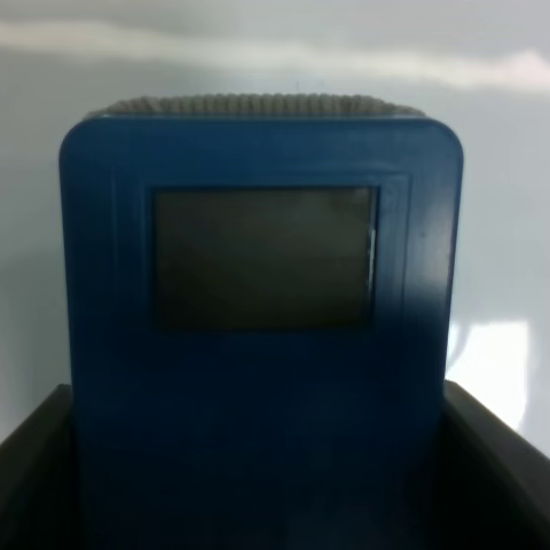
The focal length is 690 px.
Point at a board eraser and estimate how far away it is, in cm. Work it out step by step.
Pixel: (261, 332)
Edges: (70, 327), (447, 327)
Size in pixels = 447 - 70 = 377 px
Real size ≈ 5.7 cm
Distance = focal length * real size / size in pixels = 690 * 5.7 / 377 = 10.4 cm
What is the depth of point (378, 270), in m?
0.102
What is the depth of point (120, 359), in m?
0.105
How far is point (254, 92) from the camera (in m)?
0.175
